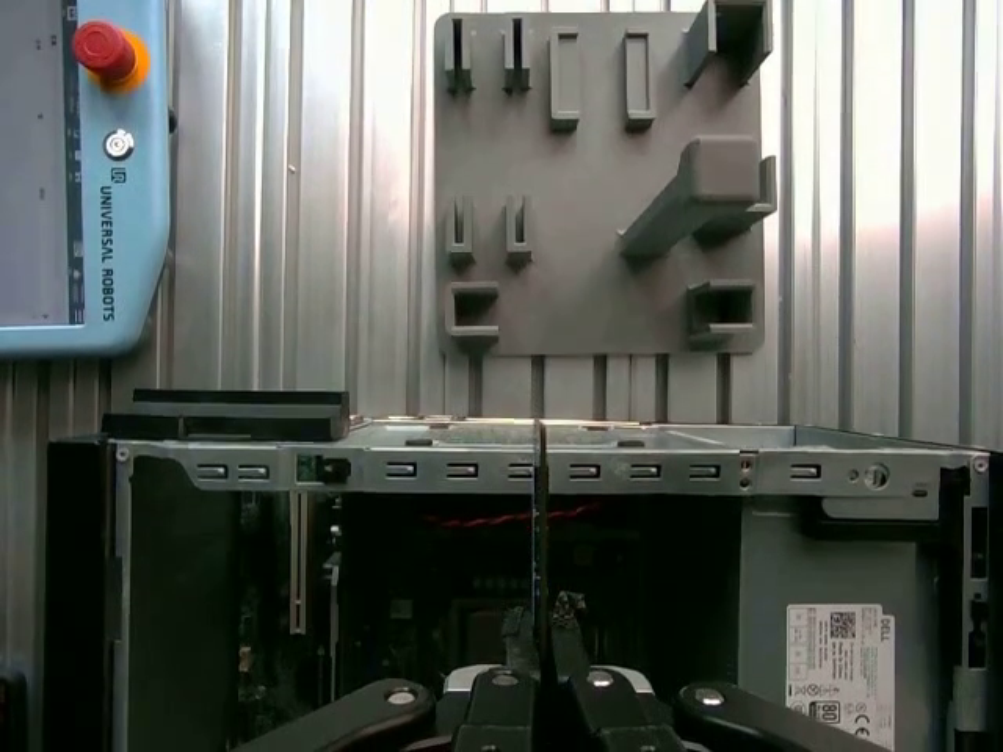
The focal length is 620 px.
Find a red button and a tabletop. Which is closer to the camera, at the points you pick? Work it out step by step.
Red button: at (102, 47), depth ≈ 34.1 cm
Tabletop: at (315, 188), depth ≈ 39.5 cm
Comparison: 34.1 < 39.5
Answer: red button
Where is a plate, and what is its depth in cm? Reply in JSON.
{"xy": [596, 206], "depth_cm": 38.9}
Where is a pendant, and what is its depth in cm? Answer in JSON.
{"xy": [63, 188], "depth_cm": 36.5}
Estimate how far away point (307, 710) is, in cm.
37.6
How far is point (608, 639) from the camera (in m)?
0.379
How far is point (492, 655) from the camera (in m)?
0.369
